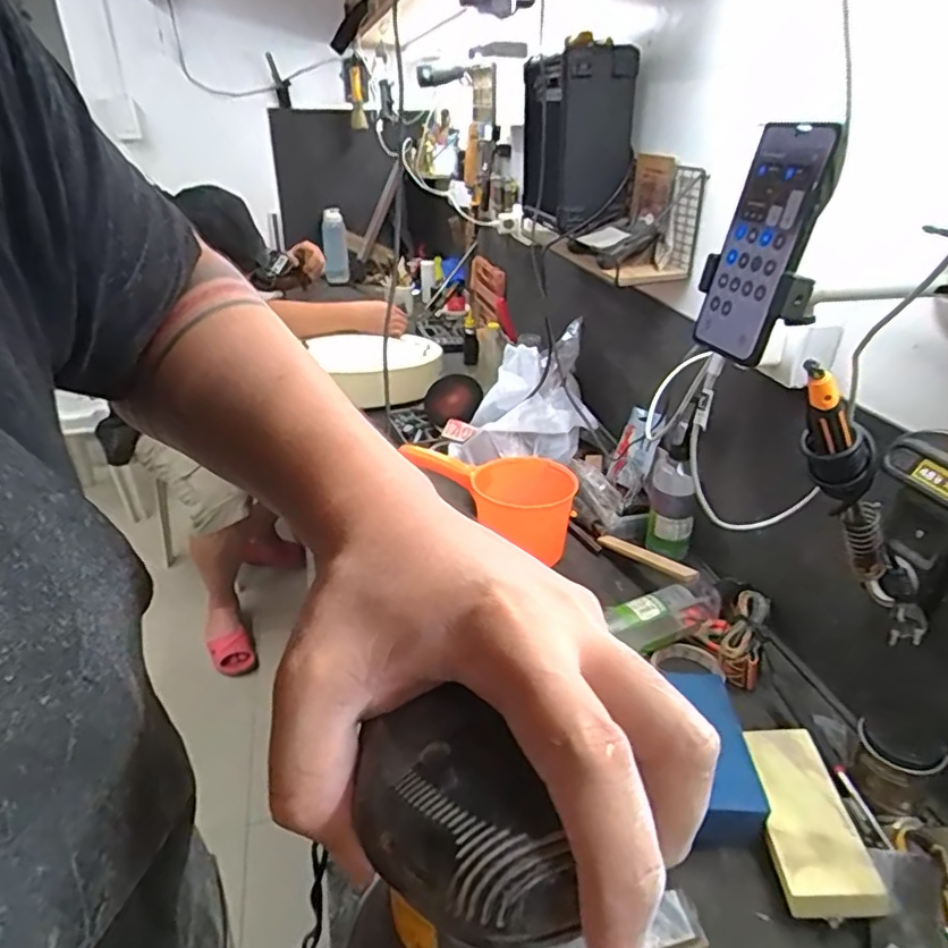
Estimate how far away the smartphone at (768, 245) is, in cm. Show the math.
Edges: (813, 122), (715, 353)
Actual size across the view ≈ 18.4 cm
Apparent size = √((813 - 715)² + (353 - 122)²) = 251 px
Focal length ≈ 640 px
Distance from the camera = focal length × actual size / apparent size = 640 × 18.4 / 251 = 46.9 cm
